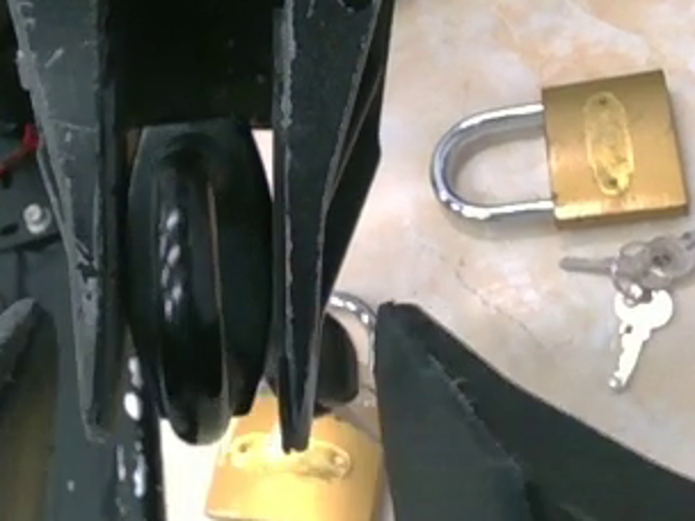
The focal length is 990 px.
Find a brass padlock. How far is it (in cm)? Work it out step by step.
Pixel: (602, 119)
Opposite edges: (432, 180), (678, 140)
Apparent size = √((678 − 432)² + (180 − 140)²) = 249 px
Real size ≈ 10.0 cm
Depth = focal length × real size ÷ apparent size = 990 × 10.0 ÷ 249 = 39.8 cm
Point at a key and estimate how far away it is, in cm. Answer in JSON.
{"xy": [643, 316], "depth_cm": 37.3}
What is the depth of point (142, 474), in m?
0.414
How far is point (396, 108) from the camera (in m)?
0.468
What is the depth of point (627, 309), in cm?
37.6
